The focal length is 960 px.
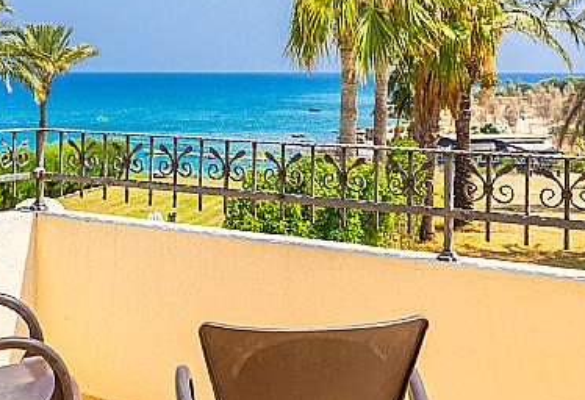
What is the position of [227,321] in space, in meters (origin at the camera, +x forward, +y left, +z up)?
(3.16, 0.21, -0.40)

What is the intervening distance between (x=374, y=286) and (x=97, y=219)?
1.09m

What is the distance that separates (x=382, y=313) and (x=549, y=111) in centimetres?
2584

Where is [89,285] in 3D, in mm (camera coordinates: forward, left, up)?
(3460, 734, -309)

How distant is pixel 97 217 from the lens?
11.2ft

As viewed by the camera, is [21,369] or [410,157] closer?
[21,369]

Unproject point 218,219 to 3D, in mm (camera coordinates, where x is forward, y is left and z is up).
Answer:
(12651, 983, -257)

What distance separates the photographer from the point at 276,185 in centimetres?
366

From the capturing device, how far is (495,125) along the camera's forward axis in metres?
26.9

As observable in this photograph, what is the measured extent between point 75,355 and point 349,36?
32.4 ft

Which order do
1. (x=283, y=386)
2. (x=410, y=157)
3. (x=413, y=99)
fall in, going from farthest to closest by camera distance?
(x=413, y=99) > (x=410, y=157) > (x=283, y=386)

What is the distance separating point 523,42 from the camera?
1754 centimetres

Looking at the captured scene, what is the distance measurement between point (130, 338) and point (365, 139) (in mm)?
17683

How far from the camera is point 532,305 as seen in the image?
267 cm

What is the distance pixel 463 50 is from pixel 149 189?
38.0 ft

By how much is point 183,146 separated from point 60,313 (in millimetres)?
774

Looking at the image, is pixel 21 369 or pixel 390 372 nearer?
pixel 390 372

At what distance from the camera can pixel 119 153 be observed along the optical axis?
3.81 m

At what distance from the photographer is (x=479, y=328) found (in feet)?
9.05

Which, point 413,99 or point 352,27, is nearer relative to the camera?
point 352,27

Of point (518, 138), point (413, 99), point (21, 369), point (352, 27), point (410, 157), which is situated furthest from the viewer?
point (518, 138)

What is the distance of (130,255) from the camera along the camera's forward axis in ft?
11.0

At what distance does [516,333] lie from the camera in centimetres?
270
